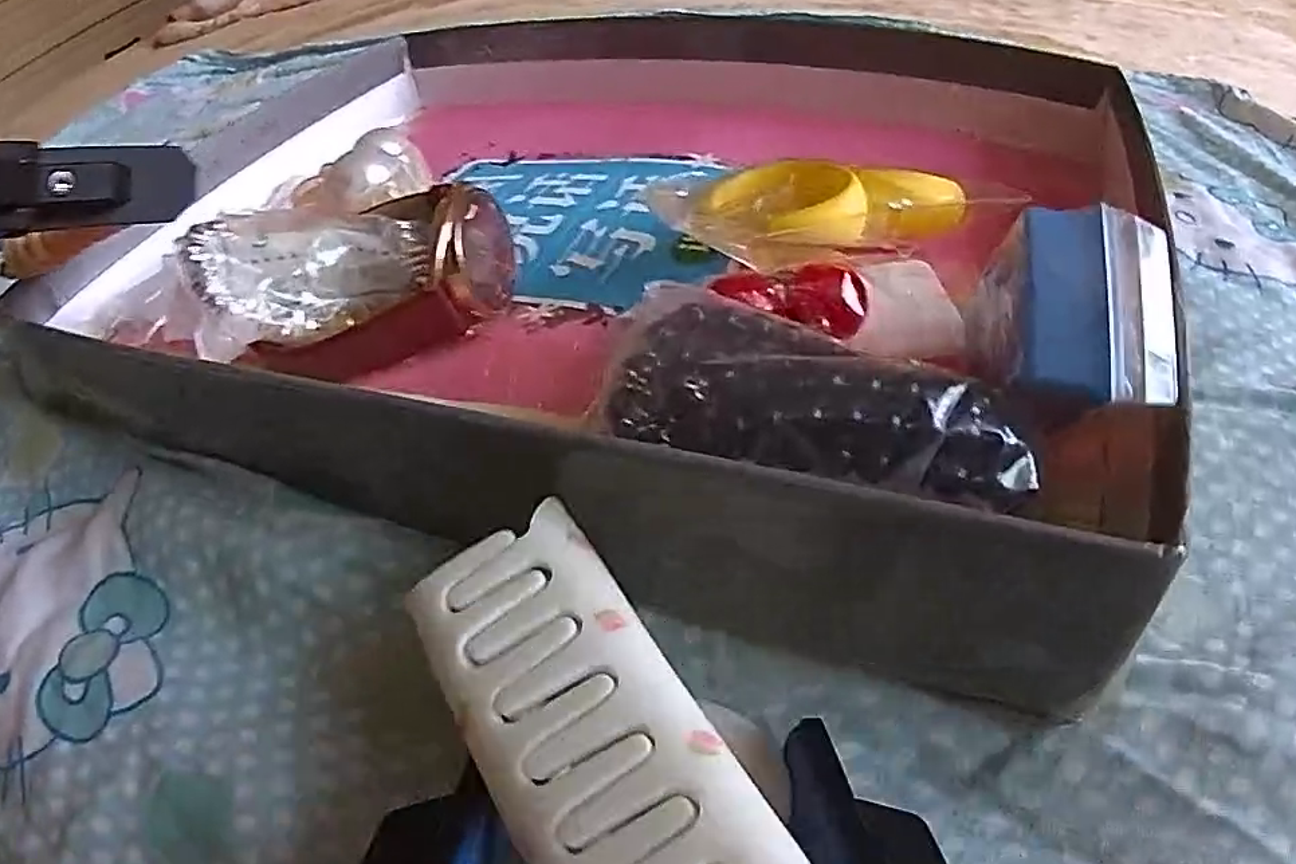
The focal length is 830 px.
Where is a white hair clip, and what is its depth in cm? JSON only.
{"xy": [621, 772], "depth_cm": 8.8}
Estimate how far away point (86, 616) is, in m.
0.156
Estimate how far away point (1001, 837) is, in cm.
10.7
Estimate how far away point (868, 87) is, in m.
0.253
